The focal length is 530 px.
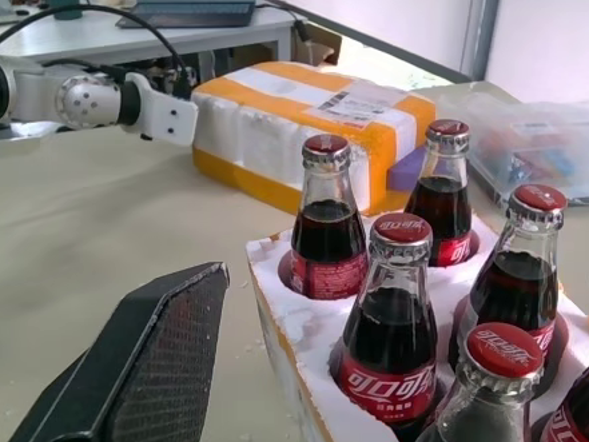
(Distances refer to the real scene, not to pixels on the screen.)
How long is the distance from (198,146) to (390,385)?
0.435 meters

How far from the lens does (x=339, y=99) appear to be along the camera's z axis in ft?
1.942

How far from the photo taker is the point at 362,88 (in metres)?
0.618

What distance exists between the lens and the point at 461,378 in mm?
179

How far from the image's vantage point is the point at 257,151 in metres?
0.564

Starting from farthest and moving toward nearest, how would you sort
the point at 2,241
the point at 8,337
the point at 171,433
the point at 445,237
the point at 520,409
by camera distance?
the point at 2,241
the point at 8,337
the point at 445,237
the point at 520,409
the point at 171,433

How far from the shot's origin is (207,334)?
0.300ft

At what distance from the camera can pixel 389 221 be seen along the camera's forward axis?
23.7 centimetres

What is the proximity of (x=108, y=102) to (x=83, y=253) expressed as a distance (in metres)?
0.148

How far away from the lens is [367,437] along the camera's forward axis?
0.788 feet

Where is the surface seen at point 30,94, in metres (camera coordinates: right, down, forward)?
(-0.236, -0.113, 0.498)

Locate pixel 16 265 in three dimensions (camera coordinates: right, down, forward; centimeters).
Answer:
(-25.9, 4.2, 51.3)

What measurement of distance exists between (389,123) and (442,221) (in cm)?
22.3

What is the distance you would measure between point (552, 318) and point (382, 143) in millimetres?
284

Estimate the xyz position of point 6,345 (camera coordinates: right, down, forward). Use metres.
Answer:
(-0.226, 0.098, 0.426)

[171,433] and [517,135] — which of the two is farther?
[517,135]

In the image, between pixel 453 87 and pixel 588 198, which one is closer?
pixel 588 198

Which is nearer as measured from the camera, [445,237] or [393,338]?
[393,338]

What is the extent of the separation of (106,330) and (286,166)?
0.478 m

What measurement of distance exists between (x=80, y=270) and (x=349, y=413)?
33.7cm

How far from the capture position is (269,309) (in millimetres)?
322

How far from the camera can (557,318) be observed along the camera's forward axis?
0.954 ft

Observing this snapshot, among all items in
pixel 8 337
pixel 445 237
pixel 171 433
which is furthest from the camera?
pixel 8 337
